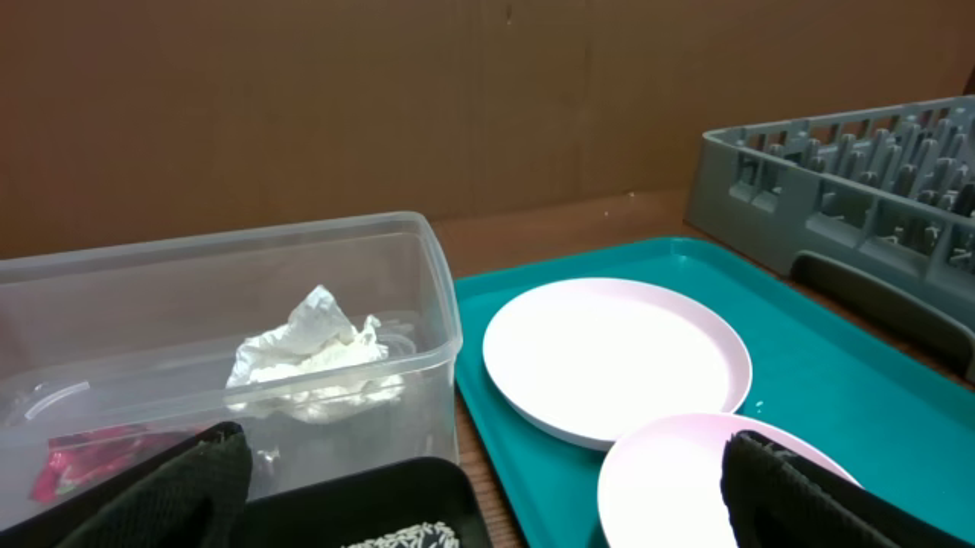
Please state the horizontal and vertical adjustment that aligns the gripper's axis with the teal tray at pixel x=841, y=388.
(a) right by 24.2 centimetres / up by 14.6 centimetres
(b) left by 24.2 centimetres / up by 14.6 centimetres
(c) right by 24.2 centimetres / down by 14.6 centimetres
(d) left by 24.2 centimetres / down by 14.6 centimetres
c
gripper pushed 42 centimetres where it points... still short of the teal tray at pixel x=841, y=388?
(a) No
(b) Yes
a
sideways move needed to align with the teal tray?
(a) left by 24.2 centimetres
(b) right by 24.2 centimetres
b
